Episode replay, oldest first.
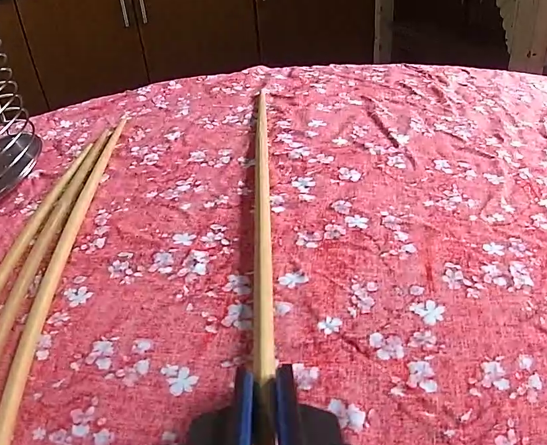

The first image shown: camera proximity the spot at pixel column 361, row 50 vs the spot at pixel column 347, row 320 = The spot at pixel column 347, row 320.
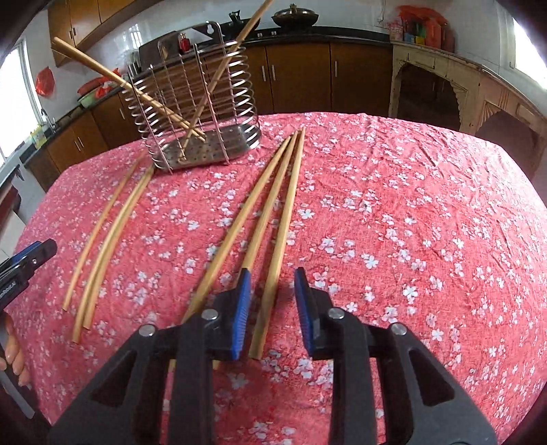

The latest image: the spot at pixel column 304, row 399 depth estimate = 83 millimeters.
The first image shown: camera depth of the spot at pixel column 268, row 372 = 122 millimeters.
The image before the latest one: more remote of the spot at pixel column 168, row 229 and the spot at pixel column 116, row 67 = The spot at pixel column 116, row 67.
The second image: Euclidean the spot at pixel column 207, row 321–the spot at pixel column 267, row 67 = 1327 millimeters.
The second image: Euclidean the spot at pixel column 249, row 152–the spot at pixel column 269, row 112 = 1189 millimeters.
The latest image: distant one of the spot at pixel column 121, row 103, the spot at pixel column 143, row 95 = The spot at pixel column 121, row 103.
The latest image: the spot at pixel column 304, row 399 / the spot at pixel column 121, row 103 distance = 1827 millimeters.
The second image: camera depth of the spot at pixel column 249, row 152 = 236 millimeters.
